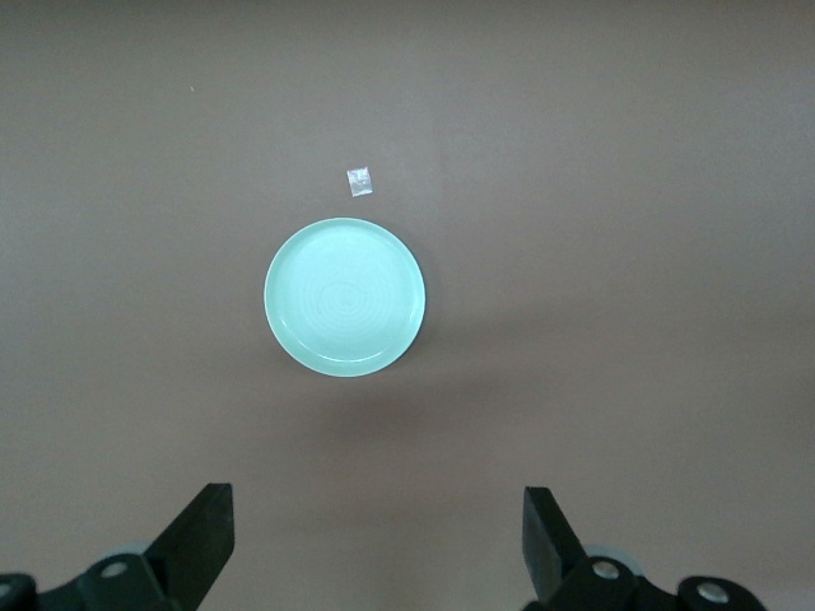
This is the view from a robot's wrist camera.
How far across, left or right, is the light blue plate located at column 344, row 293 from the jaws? It comes to 7.0 centimeters to the left.
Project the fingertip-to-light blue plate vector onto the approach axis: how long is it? 42.5 centimeters more.
